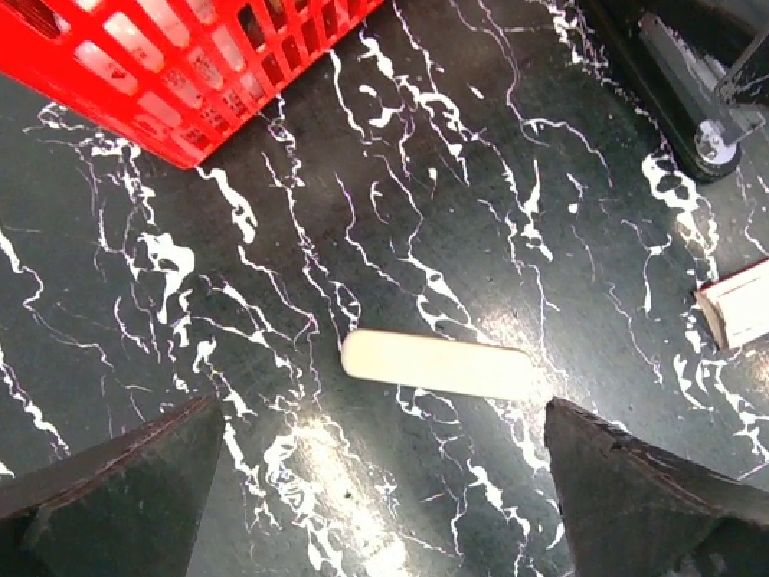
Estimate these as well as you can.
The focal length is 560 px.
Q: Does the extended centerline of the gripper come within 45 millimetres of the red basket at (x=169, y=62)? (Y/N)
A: N
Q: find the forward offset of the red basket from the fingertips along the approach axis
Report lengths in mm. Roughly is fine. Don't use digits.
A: one hundred sixty-one millimetres
